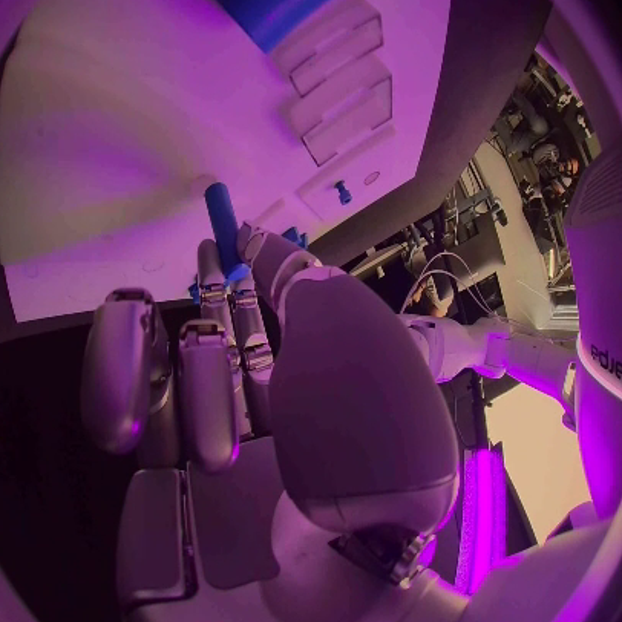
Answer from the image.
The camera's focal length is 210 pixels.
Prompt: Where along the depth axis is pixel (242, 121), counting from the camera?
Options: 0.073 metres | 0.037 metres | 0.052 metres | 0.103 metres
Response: 0.103 metres

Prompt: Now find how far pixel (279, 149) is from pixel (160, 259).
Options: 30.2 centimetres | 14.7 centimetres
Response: 14.7 centimetres

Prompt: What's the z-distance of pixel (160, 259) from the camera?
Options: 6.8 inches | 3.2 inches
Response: 6.8 inches

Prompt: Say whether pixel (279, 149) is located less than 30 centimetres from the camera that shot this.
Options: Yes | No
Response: Yes

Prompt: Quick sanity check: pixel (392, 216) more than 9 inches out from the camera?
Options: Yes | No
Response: Yes

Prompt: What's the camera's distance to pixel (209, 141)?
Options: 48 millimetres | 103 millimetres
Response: 103 millimetres

